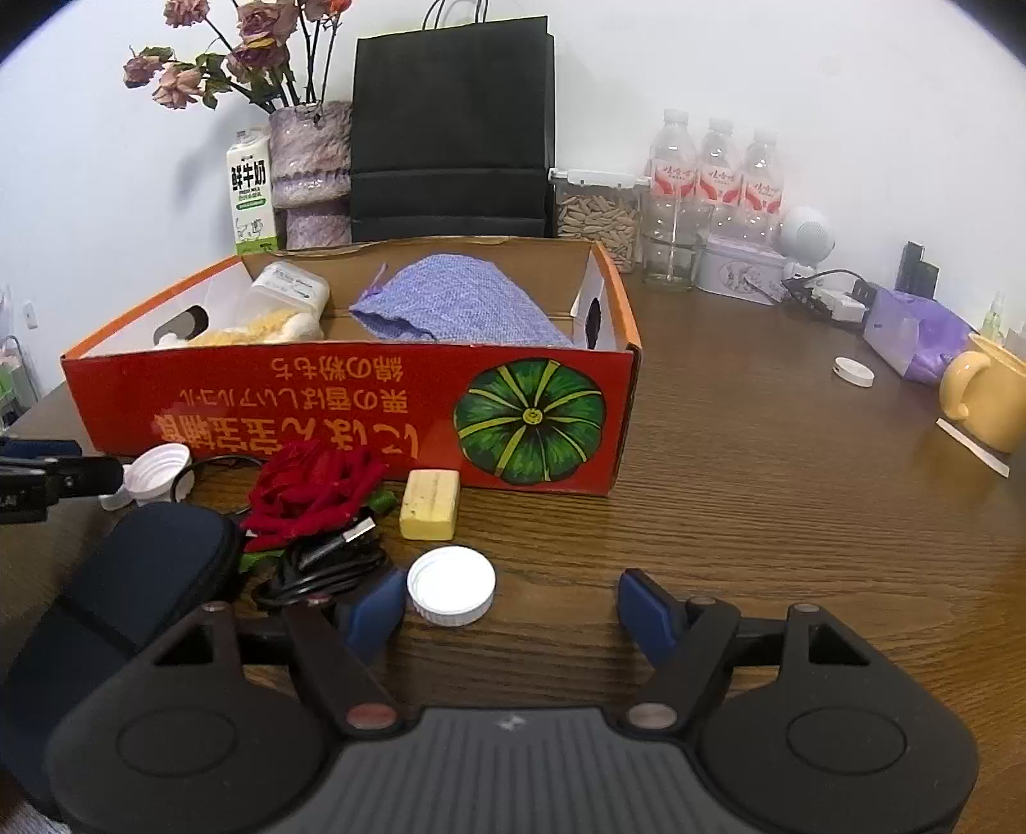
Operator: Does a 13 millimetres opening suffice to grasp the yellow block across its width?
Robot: No
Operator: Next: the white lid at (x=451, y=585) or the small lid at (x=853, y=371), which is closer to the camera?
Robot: The white lid
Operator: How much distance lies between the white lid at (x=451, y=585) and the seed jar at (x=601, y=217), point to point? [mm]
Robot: 509 millimetres
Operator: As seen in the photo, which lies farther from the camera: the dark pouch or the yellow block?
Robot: The yellow block
